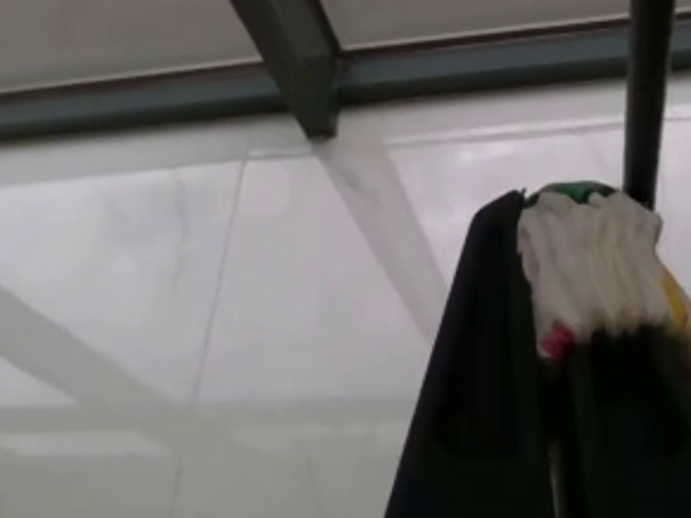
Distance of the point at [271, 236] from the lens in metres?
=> About 1.38m
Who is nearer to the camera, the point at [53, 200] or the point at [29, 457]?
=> The point at [29, 457]
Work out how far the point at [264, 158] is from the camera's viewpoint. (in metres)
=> About 1.45m
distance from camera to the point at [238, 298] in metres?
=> About 1.35m
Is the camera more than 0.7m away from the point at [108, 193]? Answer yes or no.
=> Yes
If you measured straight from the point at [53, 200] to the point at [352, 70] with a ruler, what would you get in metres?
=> About 0.62m
